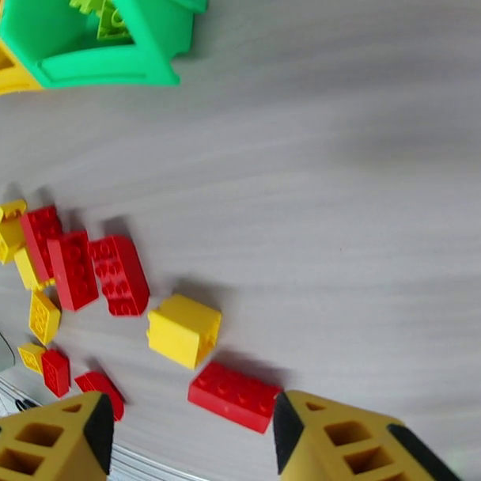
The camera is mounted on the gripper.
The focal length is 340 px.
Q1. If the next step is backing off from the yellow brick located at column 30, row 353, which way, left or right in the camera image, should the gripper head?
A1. right

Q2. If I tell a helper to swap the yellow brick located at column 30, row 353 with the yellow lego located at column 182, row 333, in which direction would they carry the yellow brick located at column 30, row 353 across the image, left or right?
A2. right

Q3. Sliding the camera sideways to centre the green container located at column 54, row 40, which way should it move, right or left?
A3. left

